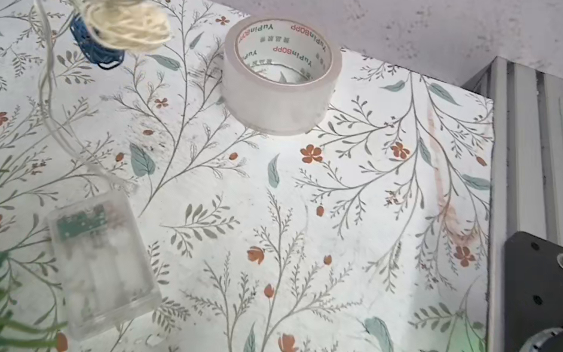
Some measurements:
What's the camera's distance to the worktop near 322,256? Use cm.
roughly 28.1 centimetres
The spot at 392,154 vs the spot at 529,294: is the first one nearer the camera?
no
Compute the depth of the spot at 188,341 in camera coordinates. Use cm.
roughly 23.3 centimetres
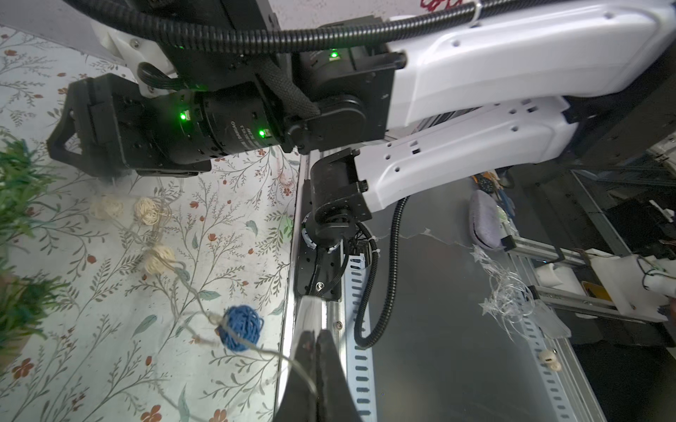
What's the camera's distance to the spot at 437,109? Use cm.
roughly 17.2 centimetres
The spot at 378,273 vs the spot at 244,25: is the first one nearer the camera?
no
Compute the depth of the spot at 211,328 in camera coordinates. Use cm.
roughly 28.3 centimetres
